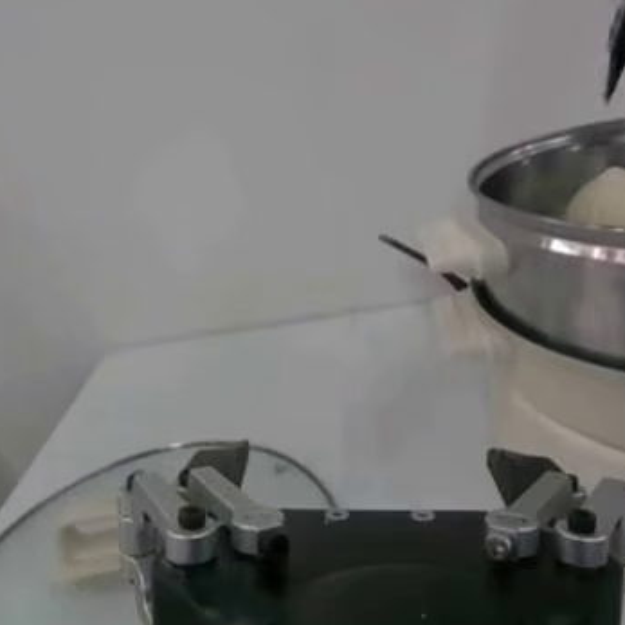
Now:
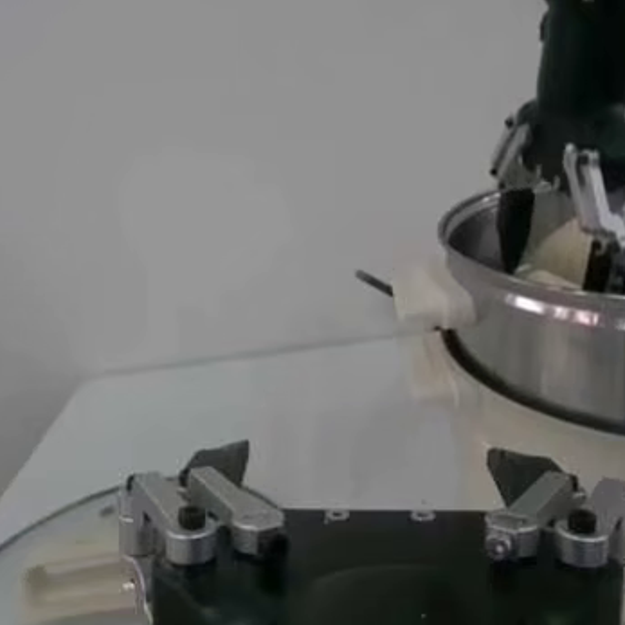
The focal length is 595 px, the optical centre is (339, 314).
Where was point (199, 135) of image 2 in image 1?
[218, 102]
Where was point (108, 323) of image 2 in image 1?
[131, 295]
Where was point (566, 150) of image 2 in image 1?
moved
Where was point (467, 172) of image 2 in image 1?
[491, 133]
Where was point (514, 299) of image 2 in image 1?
[549, 243]
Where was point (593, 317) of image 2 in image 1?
out of view
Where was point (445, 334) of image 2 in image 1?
[477, 288]
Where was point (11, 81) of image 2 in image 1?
[30, 51]
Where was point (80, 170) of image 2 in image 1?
[100, 140]
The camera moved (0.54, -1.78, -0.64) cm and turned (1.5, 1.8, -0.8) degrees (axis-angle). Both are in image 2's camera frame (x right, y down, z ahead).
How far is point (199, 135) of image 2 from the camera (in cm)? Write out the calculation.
Same point in image 1: (218, 102)
Lens distortion: small
Corrected for the turn = (218, 102) rotated by (-1.5, -1.8, 0.8) degrees = (202, 116)
Shift in y = 116 - 135 = -19 px
Pixels from centre = 116 - 314 = -198 px
Depth = (focal length * move down - pixels from centre * move ahead) / shift = (595 * (-1.78) - (-198) * (-0.64)) / (-19) = (-1059.1 - 126.72) / (-19) = -1185.82 / (-19) = 62.4 cm
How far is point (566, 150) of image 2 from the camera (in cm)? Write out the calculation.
Same point in image 1: it moved, so can't triangulate
Estimated depth ≈ 34.2 cm
